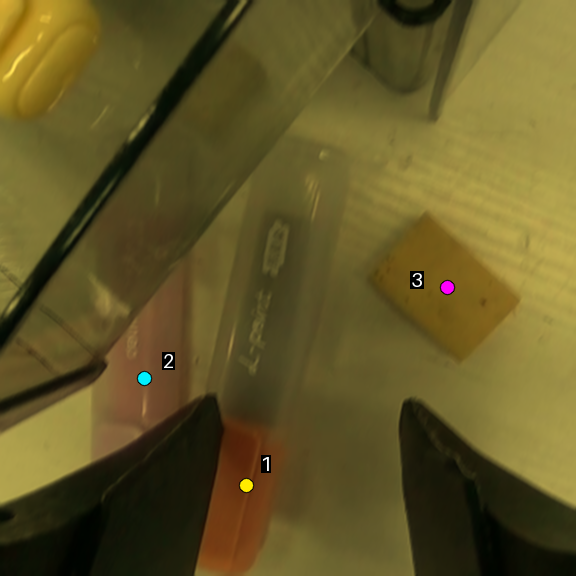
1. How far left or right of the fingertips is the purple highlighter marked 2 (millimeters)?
left: 44
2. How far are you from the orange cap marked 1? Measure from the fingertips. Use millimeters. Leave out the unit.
25
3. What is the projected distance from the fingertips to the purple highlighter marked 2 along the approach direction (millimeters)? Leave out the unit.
11
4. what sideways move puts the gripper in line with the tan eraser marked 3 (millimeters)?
right: 34
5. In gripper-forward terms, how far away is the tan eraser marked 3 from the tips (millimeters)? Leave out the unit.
23
